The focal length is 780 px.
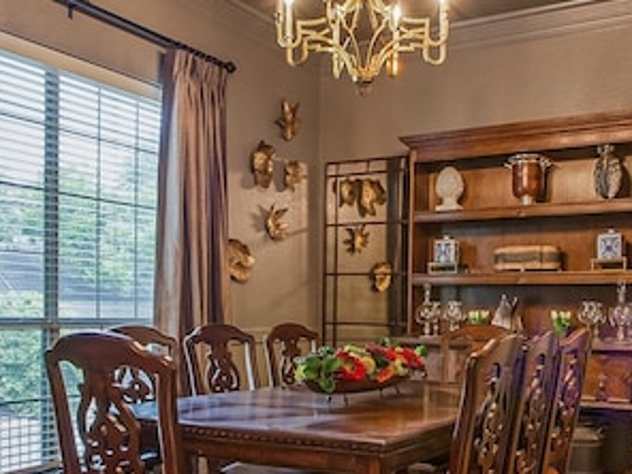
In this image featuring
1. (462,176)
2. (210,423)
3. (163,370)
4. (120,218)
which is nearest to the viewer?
(163,370)

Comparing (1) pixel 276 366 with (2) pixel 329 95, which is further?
(2) pixel 329 95

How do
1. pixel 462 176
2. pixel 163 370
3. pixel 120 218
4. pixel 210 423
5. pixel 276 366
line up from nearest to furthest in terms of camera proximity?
pixel 163 370, pixel 210 423, pixel 276 366, pixel 120 218, pixel 462 176

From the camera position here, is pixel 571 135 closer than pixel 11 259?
No

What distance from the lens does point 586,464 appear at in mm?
4367

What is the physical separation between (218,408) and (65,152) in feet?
6.35

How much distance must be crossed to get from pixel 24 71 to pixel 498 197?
301 cm

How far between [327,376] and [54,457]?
1.91 meters

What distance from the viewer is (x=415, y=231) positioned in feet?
17.5

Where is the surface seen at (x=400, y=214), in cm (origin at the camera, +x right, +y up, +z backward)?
(61, 16, -561)

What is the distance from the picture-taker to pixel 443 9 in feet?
9.29

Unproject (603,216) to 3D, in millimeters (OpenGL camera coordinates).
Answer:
(1782, 125, -4797)

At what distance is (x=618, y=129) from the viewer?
4.50 meters

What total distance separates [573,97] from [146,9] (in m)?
2.69

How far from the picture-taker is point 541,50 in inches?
202

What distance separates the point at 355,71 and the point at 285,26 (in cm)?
31

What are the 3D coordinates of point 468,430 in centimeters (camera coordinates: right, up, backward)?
(42, -53, -213)

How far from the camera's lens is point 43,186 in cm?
392

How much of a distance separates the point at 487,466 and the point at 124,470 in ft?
3.46

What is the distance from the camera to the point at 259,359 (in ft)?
17.0

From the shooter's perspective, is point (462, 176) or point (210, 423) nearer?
point (210, 423)

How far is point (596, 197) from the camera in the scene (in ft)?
15.5

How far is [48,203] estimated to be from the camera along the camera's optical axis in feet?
12.9
